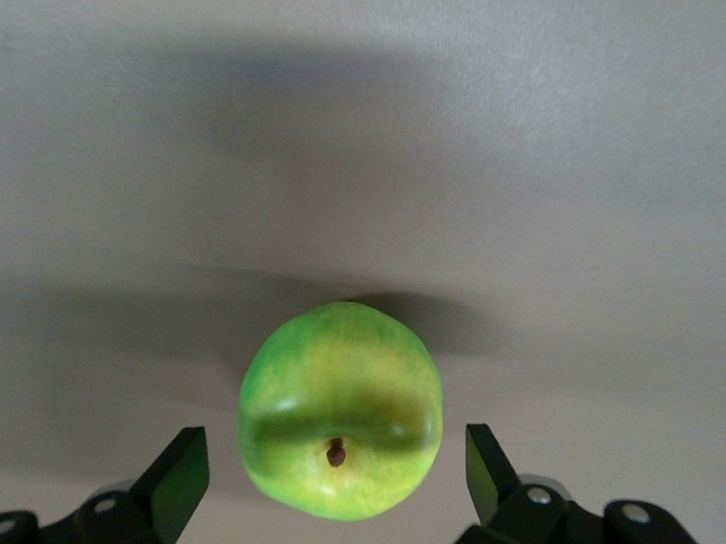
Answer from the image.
Measure the sideways offset of the green apple from the jaws. Reply in plain English.
0.003 meters right to line up with the green apple.
In the wrist-mounted camera's picture, how far above or below the tool's aim does the green apple appear? Reply in plain English.
0.012 meters up in the tool frame.
